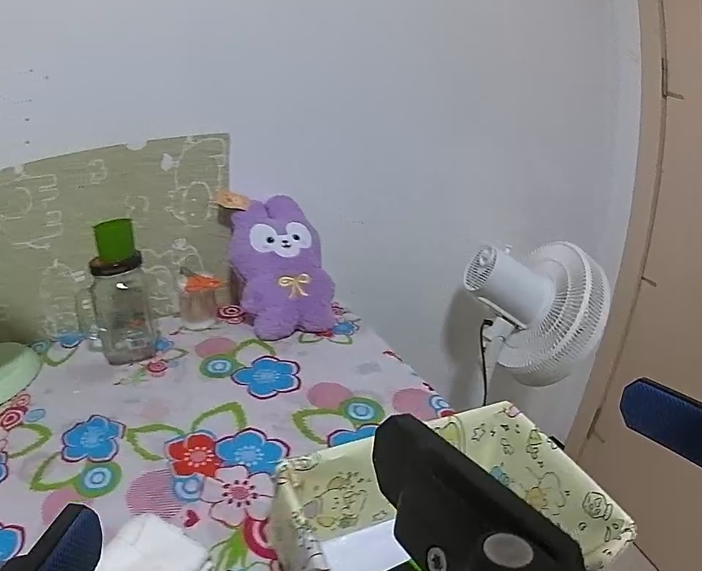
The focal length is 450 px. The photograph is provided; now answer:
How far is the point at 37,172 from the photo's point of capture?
53.3 cm

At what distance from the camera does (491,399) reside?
3.910ft

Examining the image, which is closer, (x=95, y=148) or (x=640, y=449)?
(x=95, y=148)

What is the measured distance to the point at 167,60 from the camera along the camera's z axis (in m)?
0.572

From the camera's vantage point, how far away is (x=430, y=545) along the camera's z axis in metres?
0.071

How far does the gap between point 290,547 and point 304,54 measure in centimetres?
68.1

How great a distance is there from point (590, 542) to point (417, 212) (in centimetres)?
67.7

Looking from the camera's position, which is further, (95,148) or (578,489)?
(95,148)

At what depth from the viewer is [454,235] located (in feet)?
2.967

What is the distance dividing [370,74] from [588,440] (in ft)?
4.080

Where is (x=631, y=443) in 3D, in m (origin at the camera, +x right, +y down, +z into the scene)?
(0.866, 0.413, 1.111)

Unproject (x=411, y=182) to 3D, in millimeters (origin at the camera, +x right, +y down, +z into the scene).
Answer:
(113, -193, 821)

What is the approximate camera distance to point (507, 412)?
1.092ft

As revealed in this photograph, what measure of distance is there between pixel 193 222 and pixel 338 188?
24.8 cm

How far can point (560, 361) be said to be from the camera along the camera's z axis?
0.733 meters

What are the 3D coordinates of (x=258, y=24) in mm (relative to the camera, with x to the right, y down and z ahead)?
(-123, -415, 612)

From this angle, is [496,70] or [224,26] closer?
[224,26]

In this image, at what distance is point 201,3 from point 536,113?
0.701 meters

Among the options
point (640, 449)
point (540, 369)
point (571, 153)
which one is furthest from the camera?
point (640, 449)

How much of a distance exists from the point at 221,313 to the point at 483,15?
0.772m

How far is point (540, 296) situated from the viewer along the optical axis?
0.785 m

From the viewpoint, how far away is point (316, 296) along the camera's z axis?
641mm

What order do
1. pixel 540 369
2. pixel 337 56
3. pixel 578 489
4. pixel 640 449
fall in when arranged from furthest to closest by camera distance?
pixel 640 449 → pixel 540 369 → pixel 337 56 → pixel 578 489
